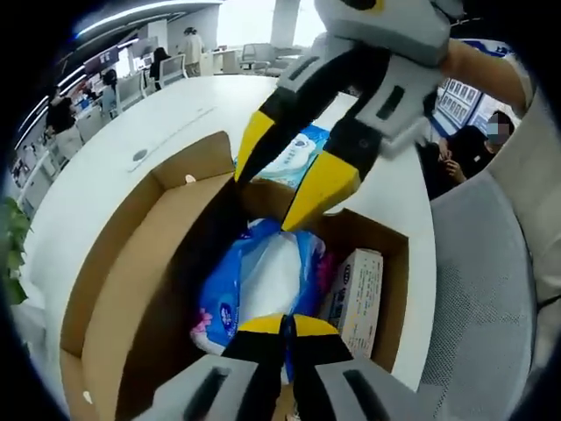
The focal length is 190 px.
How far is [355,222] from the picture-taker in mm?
136

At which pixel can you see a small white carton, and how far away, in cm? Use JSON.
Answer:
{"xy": [358, 288], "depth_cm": 12.8}

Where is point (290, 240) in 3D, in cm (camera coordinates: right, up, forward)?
(0.1, -1.0, 15.5)

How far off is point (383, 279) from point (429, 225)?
0.706 feet

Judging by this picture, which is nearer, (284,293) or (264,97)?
(284,293)

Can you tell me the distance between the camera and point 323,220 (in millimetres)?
146

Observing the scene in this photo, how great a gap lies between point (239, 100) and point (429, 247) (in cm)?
58.6

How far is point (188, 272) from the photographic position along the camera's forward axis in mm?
115

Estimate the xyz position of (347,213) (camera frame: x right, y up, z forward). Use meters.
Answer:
(0.043, 0.012, 0.132)

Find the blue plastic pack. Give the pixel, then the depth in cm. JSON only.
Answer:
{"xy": [259, 284], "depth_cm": 13.4}

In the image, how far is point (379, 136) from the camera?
70 mm

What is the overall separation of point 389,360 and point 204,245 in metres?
0.152

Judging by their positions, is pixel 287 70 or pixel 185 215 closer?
pixel 287 70

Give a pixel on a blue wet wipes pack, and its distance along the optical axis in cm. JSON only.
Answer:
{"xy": [294, 158], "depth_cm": 23.1}

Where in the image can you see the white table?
(124, 149)

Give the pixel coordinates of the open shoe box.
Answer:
(105, 288)

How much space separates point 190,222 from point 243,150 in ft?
0.194

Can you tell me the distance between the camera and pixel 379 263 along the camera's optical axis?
0.140 m

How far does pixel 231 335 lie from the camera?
0.110 meters

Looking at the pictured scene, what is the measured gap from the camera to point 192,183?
0.559 feet

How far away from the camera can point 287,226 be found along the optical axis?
0.333 feet

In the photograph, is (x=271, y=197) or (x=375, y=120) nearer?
(x=375, y=120)
